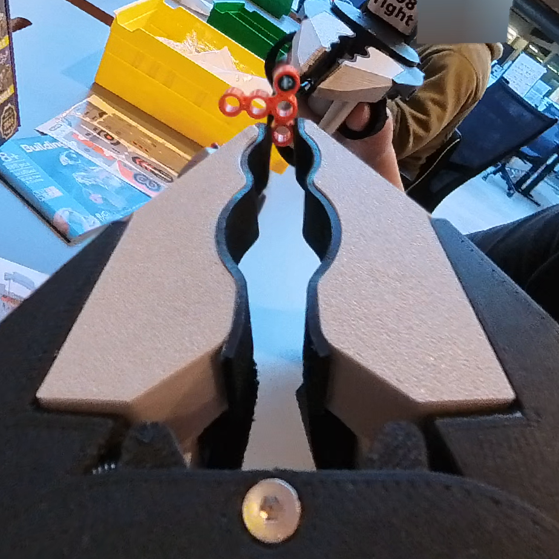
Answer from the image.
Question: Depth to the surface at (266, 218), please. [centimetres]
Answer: Approx. 63.2 cm.

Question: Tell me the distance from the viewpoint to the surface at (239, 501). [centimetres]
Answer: Approx. 5.8 cm.

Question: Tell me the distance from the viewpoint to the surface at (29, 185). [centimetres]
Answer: Approx. 42.3 cm.

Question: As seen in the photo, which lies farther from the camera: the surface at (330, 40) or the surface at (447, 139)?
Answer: The surface at (447, 139).

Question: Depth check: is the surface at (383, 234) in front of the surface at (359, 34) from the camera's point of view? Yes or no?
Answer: Yes.

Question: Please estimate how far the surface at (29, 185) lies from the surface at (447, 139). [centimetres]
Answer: Approx. 129.6 cm.

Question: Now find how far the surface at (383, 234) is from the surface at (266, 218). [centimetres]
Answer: Approx. 54.7 cm.

